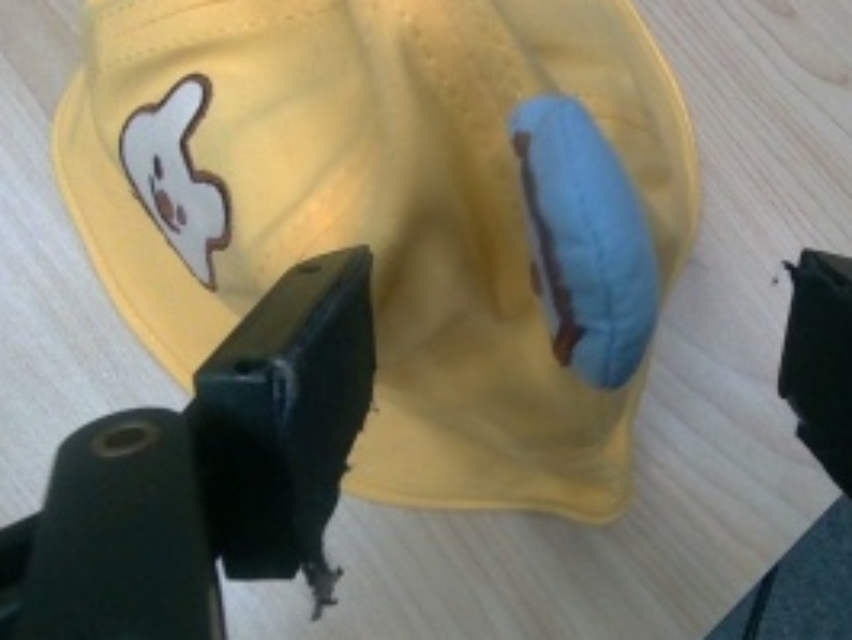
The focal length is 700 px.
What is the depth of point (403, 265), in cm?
12.8
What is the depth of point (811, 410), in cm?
9.3
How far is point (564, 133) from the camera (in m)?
0.094
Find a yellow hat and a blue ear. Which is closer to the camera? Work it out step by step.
Yellow hat: pixel (278, 114), depth ≈ 13.4 cm
Blue ear: pixel (593, 271), depth ≈ 9.1 cm
Compare the depths: 9.1 < 13.4
Answer: blue ear
